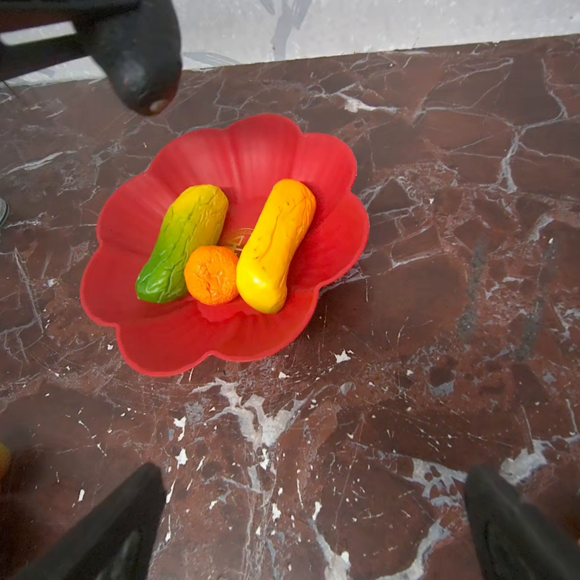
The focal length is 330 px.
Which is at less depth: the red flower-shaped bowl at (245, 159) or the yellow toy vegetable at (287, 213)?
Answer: the yellow toy vegetable
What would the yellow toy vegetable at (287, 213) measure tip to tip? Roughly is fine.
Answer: 11 centimetres
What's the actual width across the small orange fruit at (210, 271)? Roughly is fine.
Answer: 4 centimetres
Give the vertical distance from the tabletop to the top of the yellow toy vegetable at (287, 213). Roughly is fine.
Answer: 5 centimetres
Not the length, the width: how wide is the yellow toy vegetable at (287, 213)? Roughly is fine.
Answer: 4 centimetres
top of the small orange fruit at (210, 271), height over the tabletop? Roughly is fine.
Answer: 5 centimetres
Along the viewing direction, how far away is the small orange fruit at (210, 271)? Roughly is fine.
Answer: 27 centimetres
